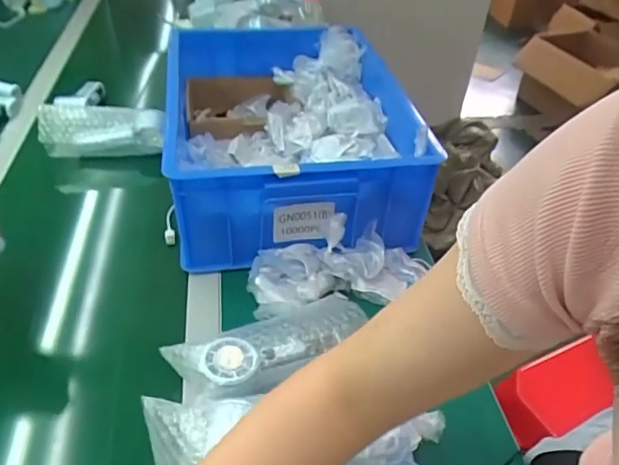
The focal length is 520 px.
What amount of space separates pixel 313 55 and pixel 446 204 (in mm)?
1095

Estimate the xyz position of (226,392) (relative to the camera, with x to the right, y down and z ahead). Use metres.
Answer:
(-0.079, 0.154, 0.496)

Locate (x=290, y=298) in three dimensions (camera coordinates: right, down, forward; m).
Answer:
(-0.023, 0.080, 0.624)

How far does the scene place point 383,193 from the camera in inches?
25.40

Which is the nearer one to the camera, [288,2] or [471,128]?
[288,2]

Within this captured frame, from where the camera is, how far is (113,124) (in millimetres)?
842

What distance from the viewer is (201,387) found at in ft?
1.617

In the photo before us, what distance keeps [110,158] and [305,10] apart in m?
0.434

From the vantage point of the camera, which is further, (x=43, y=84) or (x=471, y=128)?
(x=471, y=128)

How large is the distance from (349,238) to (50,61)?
73.1 centimetres

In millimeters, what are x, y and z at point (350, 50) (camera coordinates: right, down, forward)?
(70, -312, 887)

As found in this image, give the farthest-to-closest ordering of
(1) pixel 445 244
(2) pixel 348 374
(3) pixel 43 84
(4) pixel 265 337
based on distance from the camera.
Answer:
(1) pixel 445 244 → (3) pixel 43 84 → (4) pixel 265 337 → (2) pixel 348 374

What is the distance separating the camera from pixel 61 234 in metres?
1.075

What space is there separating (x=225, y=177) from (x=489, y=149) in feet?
6.110

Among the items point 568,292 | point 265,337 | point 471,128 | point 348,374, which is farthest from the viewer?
point 471,128

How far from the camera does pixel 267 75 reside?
3.096ft

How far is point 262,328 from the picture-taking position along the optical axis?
0.541 metres

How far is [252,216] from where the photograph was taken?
0.639 metres

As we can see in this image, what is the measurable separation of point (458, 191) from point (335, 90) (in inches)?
46.04

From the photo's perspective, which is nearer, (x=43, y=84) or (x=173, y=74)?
(x=173, y=74)

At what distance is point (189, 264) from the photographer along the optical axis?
67.5cm

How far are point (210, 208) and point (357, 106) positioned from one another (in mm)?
297

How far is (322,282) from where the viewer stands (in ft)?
2.161
